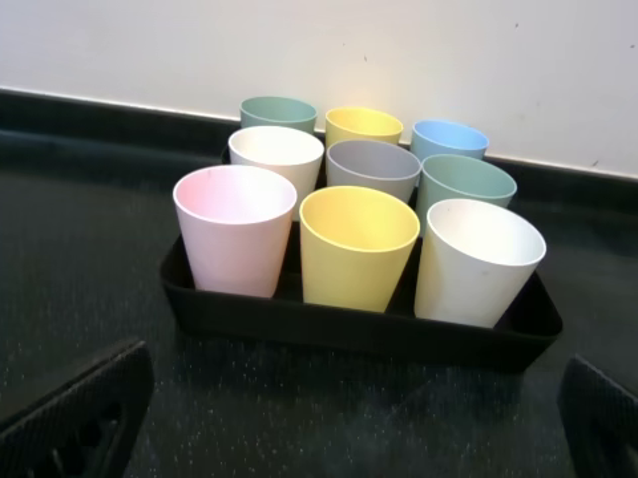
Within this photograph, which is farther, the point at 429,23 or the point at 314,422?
the point at 429,23

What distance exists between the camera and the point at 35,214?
15.54 inches

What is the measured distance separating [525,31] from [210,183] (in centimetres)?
36.0

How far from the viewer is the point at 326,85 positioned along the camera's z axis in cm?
48.7

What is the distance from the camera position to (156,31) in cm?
47.8

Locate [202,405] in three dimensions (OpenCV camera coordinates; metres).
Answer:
(-0.067, 0.097, 0.252)

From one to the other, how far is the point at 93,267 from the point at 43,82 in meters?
0.31

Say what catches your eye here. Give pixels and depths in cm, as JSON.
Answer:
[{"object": "tray", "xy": [356, 329], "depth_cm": 27.9}]

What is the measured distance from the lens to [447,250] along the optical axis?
269mm

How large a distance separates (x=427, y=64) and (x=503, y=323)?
0.938 feet

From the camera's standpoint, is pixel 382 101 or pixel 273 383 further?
pixel 382 101

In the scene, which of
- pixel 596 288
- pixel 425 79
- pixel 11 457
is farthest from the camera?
pixel 425 79

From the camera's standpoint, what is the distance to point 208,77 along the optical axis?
50.0 centimetres

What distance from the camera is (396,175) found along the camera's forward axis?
1.287 ft

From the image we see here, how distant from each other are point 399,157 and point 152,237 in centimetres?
23.3

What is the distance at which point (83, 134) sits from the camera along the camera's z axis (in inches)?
20.93

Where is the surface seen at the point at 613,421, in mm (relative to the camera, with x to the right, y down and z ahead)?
(53, 33, 75)

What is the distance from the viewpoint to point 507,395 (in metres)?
0.28
